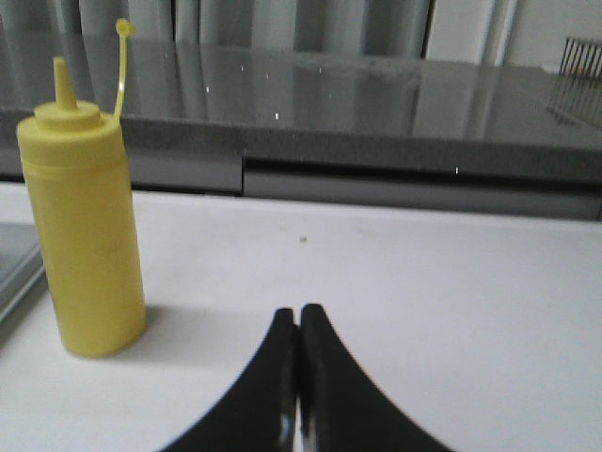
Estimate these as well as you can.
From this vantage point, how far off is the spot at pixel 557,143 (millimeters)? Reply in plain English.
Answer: The spot at pixel 557,143 appears at a camera distance of 555 mm.
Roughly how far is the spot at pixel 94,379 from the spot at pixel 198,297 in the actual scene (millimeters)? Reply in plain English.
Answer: The distance separating the spot at pixel 94,379 and the spot at pixel 198,297 is roughly 112 mm.
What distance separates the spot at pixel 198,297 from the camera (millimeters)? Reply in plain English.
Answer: The depth of the spot at pixel 198,297 is 417 mm.
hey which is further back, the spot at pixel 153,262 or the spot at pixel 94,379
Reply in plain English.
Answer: Depth comparison of the spot at pixel 153,262 and the spot at pixel 94,379: the farther is the spot at pixel 153,262.
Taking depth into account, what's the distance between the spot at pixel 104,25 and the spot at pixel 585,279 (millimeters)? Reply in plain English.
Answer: The distance from the spot at pixel 104,25 to the spot at pixel 585,279 is 1115 mm.
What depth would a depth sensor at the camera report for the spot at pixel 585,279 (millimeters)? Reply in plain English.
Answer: The z-distance from the camera to the spot at pixel 585,279 is 475 mm.
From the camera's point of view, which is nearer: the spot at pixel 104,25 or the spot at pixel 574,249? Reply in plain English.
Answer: Of the spot at pixel 104,25 and the spot at pixel 574,249, the shallower in depth is the spot at pixel 574,249.
